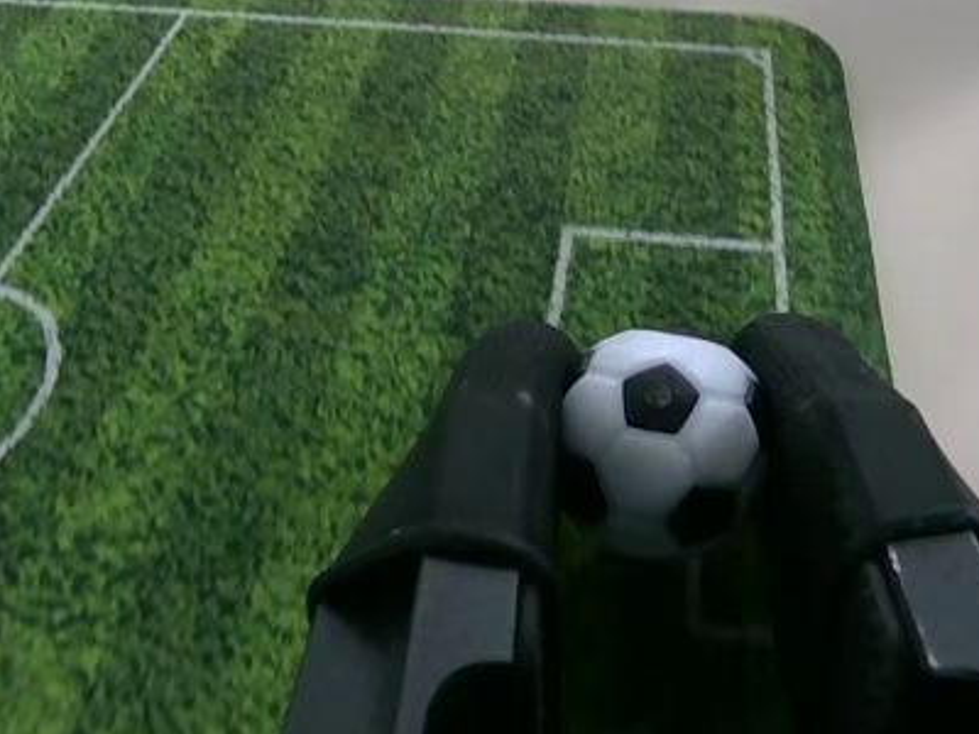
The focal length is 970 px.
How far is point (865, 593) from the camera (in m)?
0.063
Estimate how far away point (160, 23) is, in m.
0.175
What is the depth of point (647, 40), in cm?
16.7
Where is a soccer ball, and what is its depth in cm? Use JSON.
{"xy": [659, 422], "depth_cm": 8.4}
